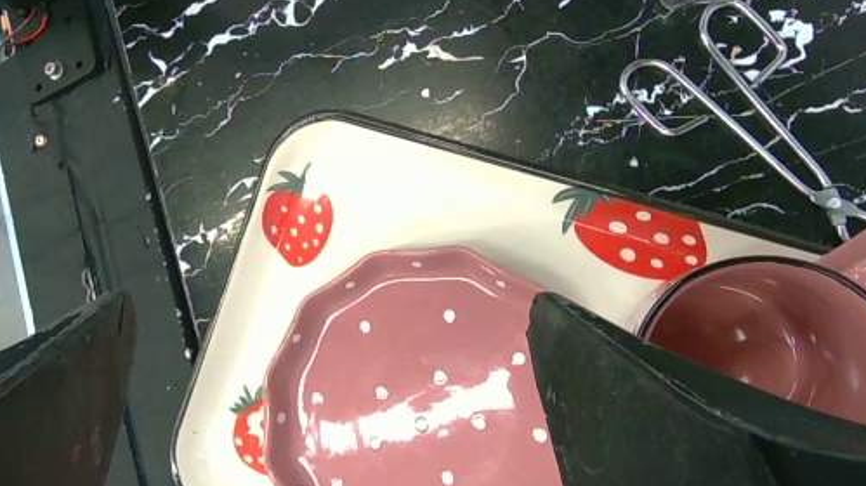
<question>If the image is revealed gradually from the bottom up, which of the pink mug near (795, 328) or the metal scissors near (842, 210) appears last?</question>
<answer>the metal scissors</answer>
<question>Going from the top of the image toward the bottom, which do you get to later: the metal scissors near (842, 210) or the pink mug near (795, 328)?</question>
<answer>the pink mug</answer>
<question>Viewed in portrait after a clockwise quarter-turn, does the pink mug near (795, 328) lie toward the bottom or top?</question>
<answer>bottom</answer>
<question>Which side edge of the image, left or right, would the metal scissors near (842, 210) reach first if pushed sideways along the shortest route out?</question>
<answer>right</answer>
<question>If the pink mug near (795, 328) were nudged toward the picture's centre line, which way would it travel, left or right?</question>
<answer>left</answer>
